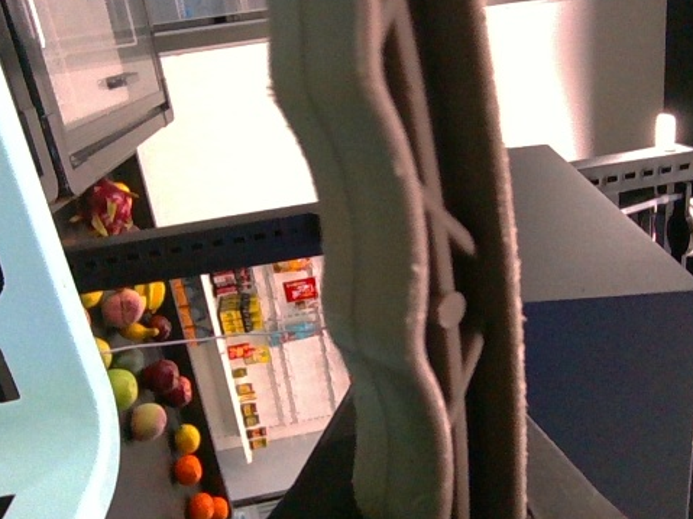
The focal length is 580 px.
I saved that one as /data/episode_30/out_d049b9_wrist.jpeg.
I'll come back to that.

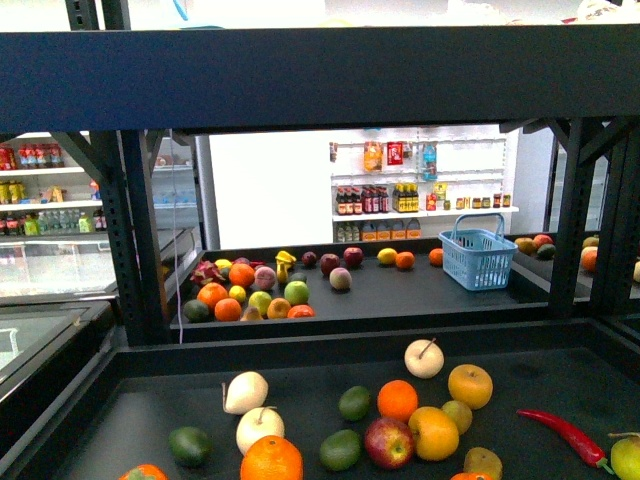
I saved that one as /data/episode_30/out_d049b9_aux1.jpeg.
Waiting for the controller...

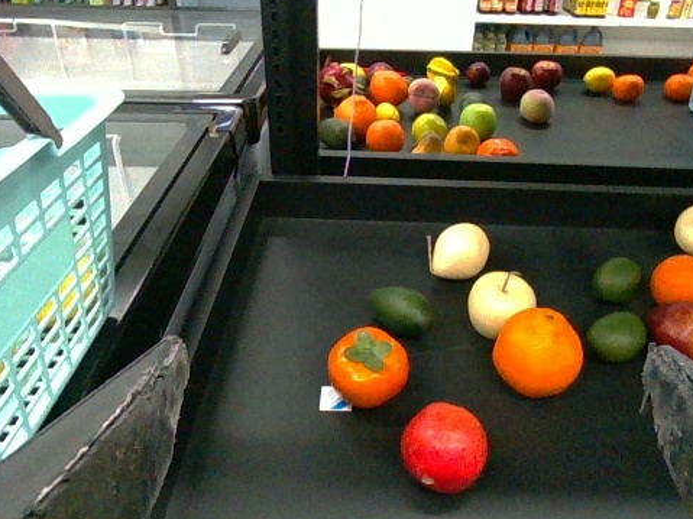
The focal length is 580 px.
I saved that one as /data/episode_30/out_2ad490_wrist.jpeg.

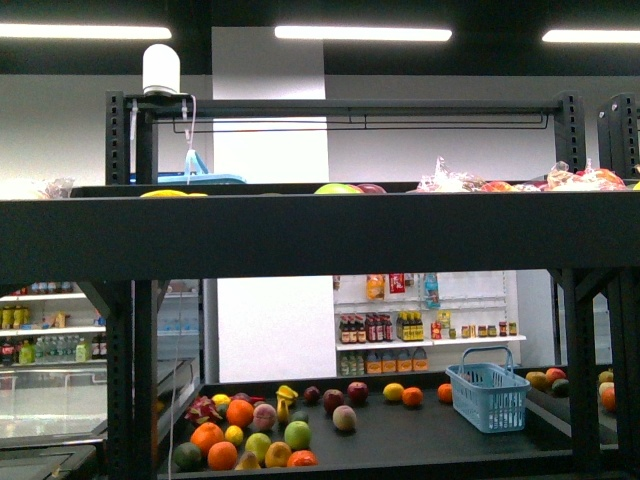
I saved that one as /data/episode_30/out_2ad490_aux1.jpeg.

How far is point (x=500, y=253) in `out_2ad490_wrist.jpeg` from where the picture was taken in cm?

Approx. 90.9 cm

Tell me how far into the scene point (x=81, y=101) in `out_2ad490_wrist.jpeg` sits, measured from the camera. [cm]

Approx. 44.7 cm

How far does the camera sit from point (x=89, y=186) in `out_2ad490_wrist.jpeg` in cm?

Approx. 42.5 cm

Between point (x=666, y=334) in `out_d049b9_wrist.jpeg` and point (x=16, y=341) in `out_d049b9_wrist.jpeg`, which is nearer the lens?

Point (x=16, y=341) in `out_d049b9_wrist.jpeg`

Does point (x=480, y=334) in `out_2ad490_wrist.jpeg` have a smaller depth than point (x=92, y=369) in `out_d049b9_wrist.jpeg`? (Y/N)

N

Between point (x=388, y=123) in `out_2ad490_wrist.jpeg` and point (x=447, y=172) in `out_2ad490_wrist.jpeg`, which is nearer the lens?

Point (x=447, y=172) in `out_2ad490_wrist.jpeg`

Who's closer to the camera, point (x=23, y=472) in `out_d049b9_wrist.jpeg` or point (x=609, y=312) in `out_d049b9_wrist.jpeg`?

Point (x=23, y=472) in `out_d049b9_wrist.jpeg`

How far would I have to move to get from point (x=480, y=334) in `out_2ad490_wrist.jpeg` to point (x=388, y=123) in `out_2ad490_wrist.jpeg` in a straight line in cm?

Approx. 61.0 cm

